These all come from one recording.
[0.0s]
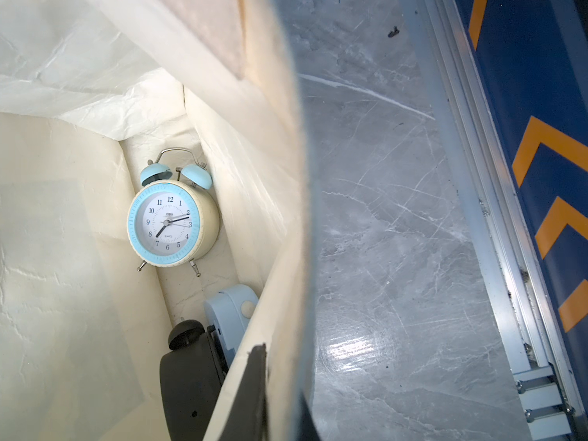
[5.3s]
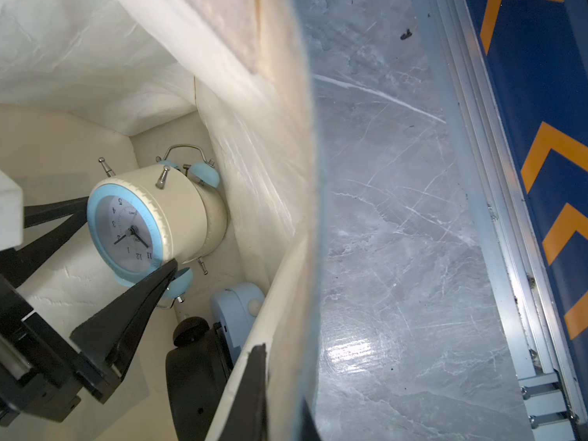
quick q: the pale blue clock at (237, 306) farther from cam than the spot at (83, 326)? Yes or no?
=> Yes.
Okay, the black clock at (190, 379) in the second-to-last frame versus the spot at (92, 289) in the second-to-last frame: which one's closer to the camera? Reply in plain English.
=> Comparing the black clock at (190, 379) in the second-to-last frame with the spot at (92, 289) in the second-to-last frame, the nearer to the camera is the black clock at (190, 379) in the second-to-last frame.
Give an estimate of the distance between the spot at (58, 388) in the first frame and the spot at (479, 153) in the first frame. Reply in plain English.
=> The spot at (58, 388) in the first frame and the spot at (479, 153) in the first frame are 50.0 cm apart.
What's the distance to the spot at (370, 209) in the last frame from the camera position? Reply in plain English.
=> In camera coordinates, the spot at (370, 209) in the last frame has a depth of 30.8 cm.
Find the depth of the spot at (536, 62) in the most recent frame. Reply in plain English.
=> Judging by eye, the spot at (536, 62) in the most recent frame is 29.6 cm from the camera.
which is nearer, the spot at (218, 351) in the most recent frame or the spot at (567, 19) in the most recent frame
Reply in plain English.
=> Measured from the camera, the closer of the spot at (218, 351) in the most recent frame and the spot at (567, 19) in the most recent frame is the spot at (218, 351) in the most recent frame.
